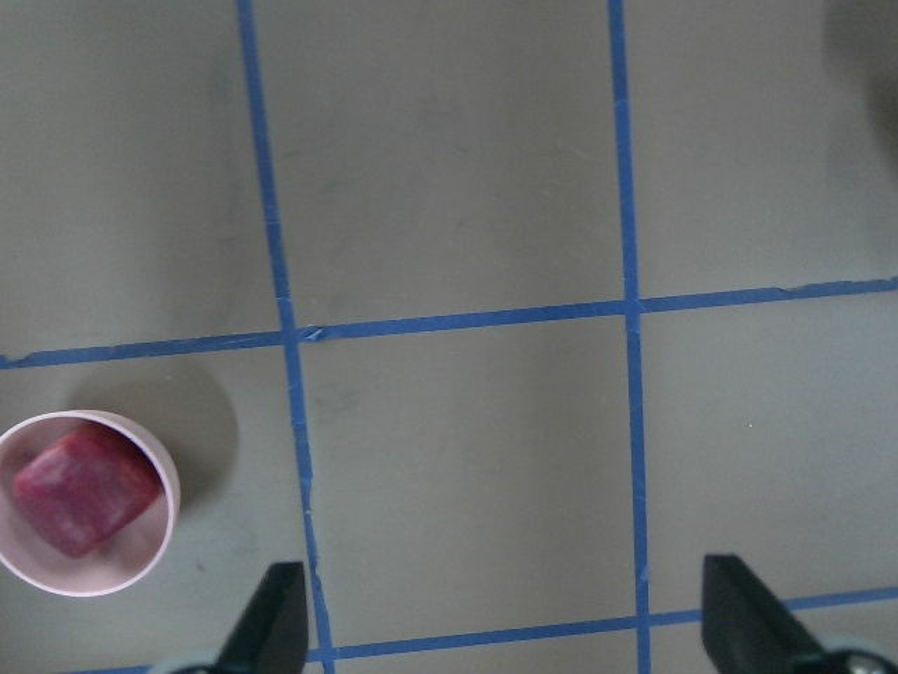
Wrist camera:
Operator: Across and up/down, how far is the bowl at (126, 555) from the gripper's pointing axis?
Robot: left: 223 mm, then down: 108 mm
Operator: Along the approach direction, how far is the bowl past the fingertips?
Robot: ~246 mm
